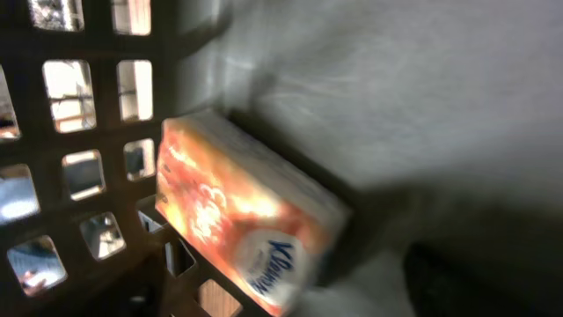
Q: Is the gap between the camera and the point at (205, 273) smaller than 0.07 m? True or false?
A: False
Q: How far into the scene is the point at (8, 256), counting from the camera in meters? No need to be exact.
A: It's roughly 0.10 m from the lens.
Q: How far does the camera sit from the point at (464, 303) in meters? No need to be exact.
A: It's about 0.06 m away.
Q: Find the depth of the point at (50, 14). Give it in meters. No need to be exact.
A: Depth: 0.09 m.
